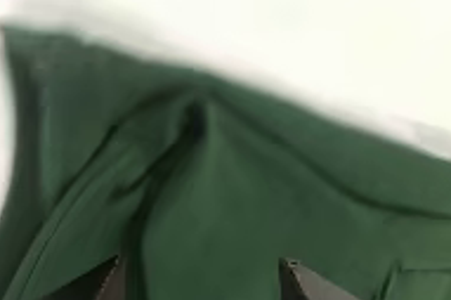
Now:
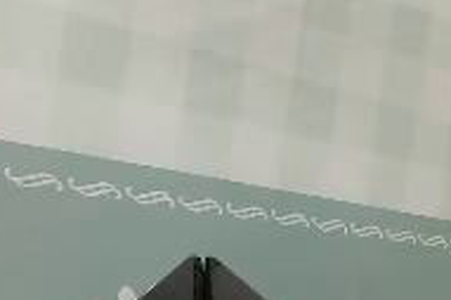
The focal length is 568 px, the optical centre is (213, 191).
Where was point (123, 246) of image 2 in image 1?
out of view
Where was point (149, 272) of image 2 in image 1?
out of view
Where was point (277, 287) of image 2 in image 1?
out of view
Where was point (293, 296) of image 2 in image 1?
out of view
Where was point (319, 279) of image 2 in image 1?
out of view
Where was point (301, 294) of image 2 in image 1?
out of view
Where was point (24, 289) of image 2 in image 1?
out of view
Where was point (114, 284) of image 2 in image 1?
out of view
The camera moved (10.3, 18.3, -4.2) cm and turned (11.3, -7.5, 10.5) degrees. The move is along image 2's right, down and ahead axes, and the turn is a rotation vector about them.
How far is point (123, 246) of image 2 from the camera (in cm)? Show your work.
In image 1: out of view, so can't triangulate
Depth by eye ≈ 33.6 cm
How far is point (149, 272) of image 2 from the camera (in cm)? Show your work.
In image 1: out of view, so can't triangulate
Depth by eye ≈ 34.4 cm
